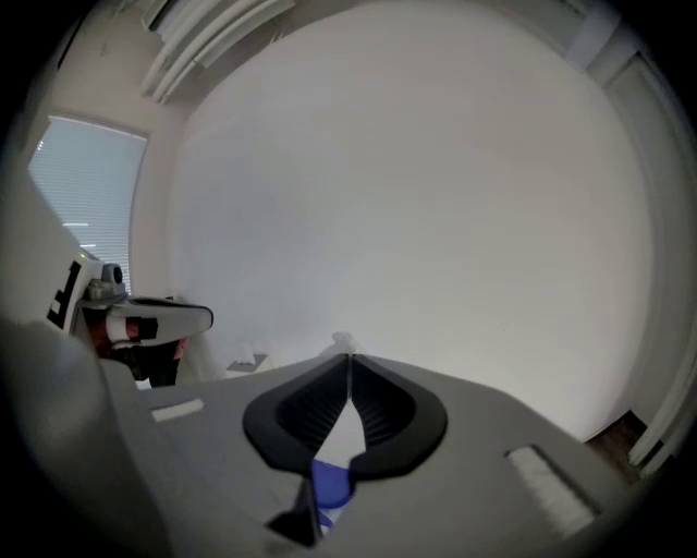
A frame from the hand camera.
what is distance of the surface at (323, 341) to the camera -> About 17.6 in
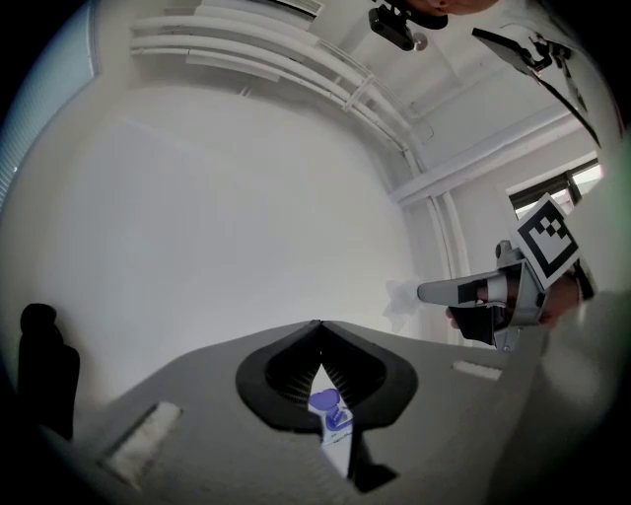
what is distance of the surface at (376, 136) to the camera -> About 72.1 in
